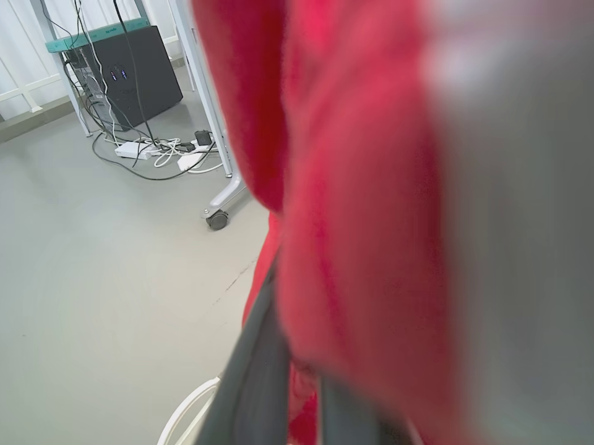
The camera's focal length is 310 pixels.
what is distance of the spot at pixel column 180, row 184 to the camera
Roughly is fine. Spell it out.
One thousand one hundred seventy-three millimetres
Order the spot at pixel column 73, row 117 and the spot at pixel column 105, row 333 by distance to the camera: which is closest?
The spot at pixel column 105, row 333
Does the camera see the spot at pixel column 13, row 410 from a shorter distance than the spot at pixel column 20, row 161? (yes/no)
Yes
